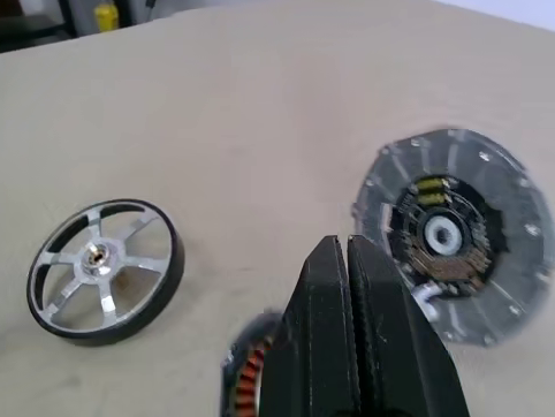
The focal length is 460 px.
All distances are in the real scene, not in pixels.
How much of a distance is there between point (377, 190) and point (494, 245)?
5.9 cm

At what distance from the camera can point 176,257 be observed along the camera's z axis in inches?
9.92

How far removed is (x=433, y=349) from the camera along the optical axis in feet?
0.224

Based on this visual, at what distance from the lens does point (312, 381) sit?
63mm

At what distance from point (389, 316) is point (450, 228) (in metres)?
0.129

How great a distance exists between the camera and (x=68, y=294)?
0.246m

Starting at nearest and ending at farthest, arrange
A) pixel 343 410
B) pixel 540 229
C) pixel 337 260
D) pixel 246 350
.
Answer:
pixel 343 410 < pixel 337 260 < pixel 540 229 < pixel 246 350

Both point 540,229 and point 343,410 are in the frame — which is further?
point 540,229

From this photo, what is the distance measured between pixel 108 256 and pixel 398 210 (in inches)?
6.16

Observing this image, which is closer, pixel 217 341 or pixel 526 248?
pixel 526 248

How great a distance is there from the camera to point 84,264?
25.3 cm

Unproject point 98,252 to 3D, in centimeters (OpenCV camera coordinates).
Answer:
(-9.9, 2.4, 25.5)

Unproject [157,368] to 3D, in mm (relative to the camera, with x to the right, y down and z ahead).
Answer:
(-58, 77, 225)

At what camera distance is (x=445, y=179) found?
7.32 inches

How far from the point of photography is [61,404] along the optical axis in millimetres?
215

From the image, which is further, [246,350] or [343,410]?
[246,350]

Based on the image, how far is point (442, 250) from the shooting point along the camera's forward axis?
193mm

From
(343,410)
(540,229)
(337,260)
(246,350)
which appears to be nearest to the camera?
(343,410)

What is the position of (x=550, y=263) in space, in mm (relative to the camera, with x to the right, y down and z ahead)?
(97, 19, 157)

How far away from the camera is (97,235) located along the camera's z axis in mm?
263

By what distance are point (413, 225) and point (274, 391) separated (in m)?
0.153

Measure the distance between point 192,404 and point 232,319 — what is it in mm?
47
